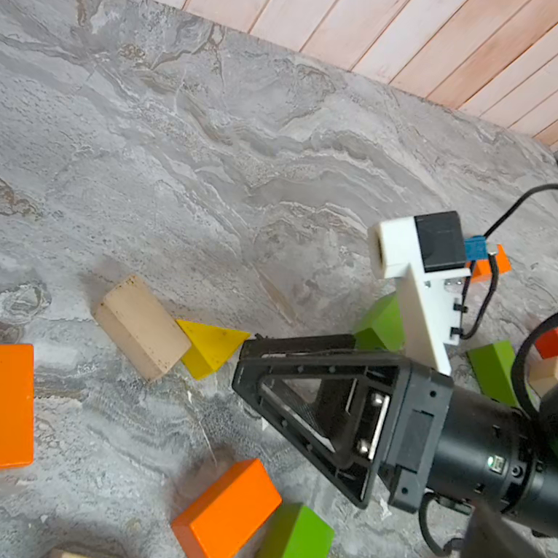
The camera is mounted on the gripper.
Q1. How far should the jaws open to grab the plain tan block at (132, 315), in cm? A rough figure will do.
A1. Approximately 4 cm.

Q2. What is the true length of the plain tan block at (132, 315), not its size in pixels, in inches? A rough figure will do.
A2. Approximately 2 in.

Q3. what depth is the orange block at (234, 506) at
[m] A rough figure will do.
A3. Approximately 0.29 m.

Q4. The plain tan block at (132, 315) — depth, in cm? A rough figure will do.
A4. Approximately 30 cm.

